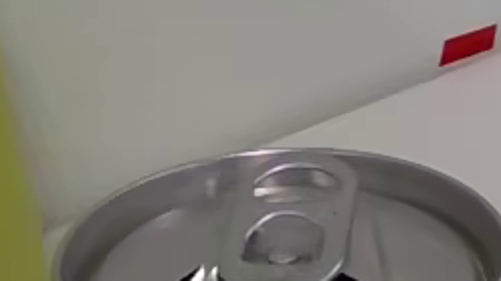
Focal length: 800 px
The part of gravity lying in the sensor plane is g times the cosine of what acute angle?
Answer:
Around 37°.
